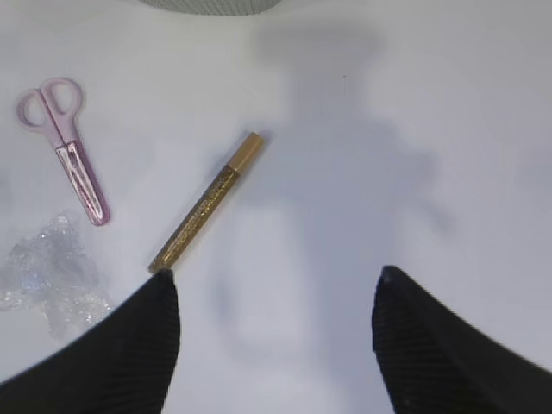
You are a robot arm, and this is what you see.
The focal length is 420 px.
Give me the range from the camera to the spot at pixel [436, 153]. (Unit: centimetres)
31.4 centimetres.
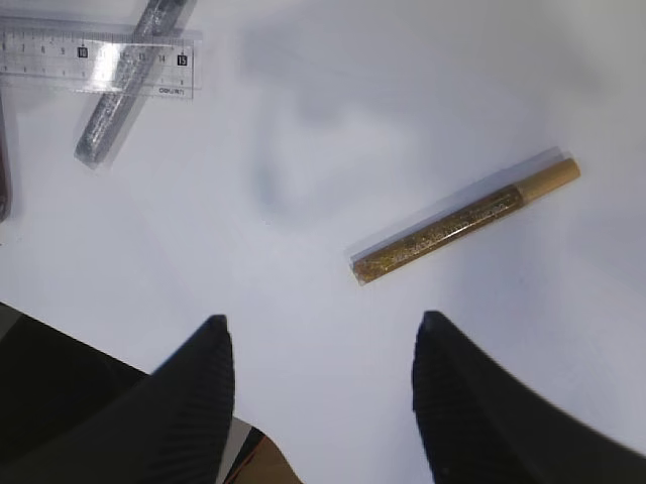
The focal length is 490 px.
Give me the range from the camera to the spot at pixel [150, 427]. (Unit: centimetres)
7.3 centimetres.
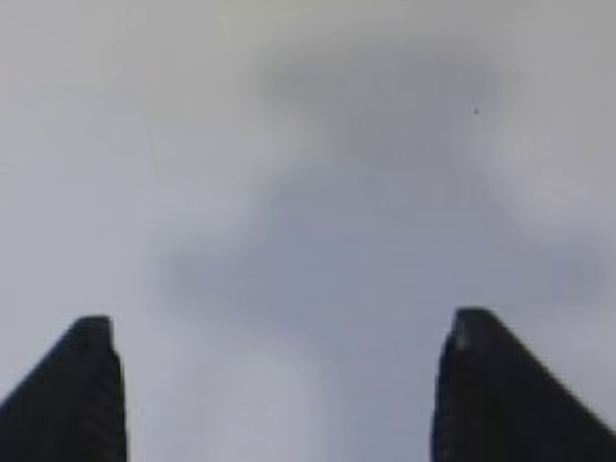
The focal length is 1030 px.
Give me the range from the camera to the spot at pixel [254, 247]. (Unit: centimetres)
43.2 centimetres.
